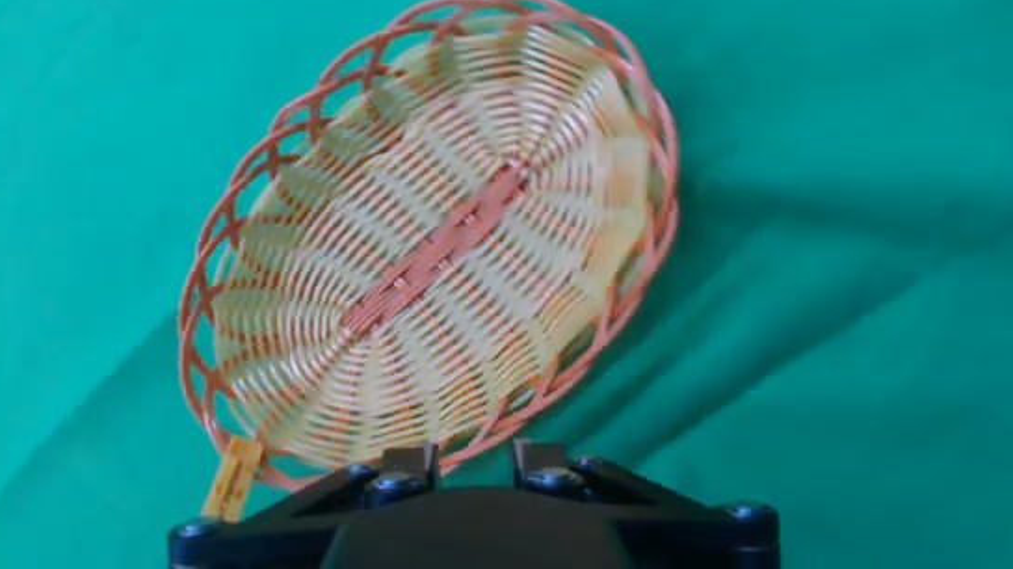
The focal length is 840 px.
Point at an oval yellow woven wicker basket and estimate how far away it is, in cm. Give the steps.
Position in the image: (435, 242)
Edges: (266, 452), (604, 25)
Span in the image = sqrt((604 - 266)^2 + (452 - 25)^2) = 545 px
True span: about 21.2 cm
Depth = focal length * true span / span in the image = 840 * 21.2 / 545 = 32.7 cm
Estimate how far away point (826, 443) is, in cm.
29.9
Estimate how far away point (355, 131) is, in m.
0.337
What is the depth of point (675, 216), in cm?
30.1
